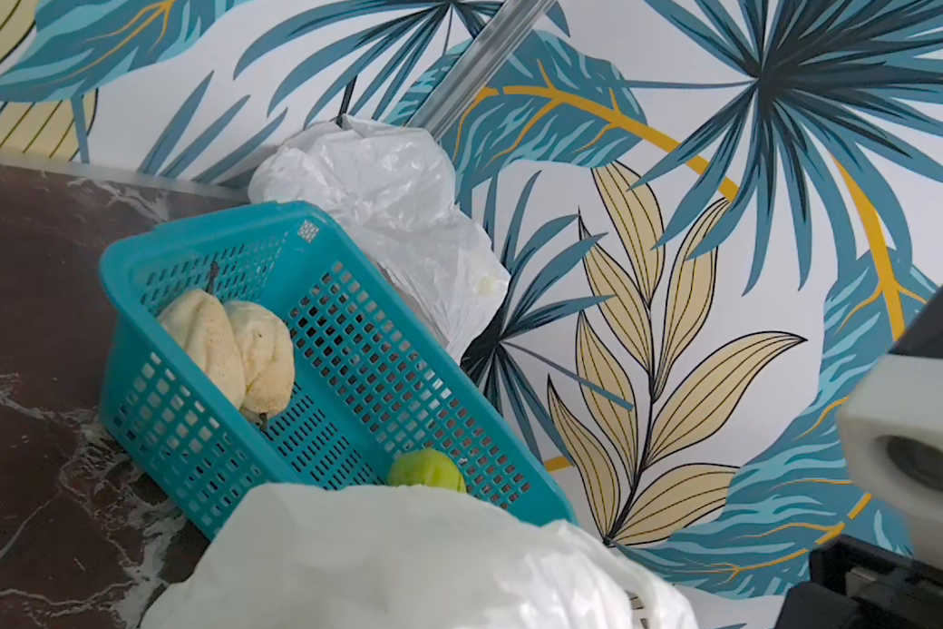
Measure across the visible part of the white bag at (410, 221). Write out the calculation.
Real span ≈ 28.5 cm
Opposite edges: (298, 133), (504, 296)
Apparent span = sqrt((504 - 298)^2 + (296 - 133)^2) = 263 px
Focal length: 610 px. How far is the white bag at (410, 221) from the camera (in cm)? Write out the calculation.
Depth = focal length * real span / apparent span = 610 * 28.5 / 263 = 66.1 cm
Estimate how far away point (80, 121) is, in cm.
49.8
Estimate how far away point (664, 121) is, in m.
0.717
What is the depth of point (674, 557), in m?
0.791
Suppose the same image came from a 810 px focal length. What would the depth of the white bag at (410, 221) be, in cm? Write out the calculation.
Depth = focal length * real span / apparent span = 810 * 28.5 / 263 = 87.8 cm
